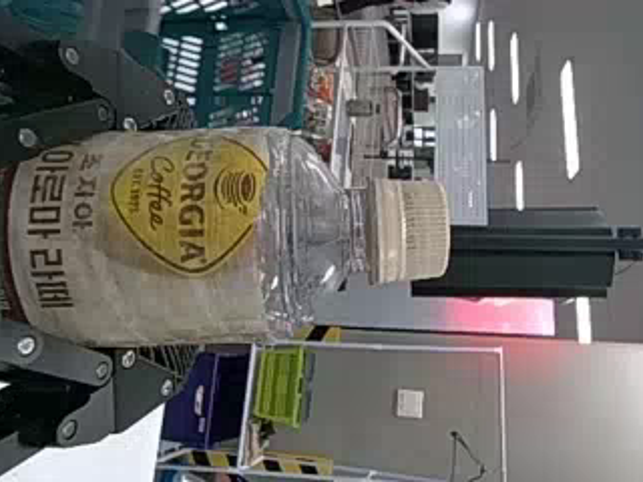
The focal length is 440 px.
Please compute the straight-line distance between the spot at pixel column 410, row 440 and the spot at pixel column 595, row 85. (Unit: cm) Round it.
It comes to 366 cm.
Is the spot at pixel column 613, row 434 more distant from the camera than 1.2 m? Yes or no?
yes
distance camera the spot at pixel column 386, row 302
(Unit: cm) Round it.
Roughly 226 cm.
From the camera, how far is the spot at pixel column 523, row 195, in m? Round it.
It's roughly 5.96 m from the lens.
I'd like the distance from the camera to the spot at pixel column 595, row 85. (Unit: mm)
3802 mm or so.
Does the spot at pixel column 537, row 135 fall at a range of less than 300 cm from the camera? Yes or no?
no
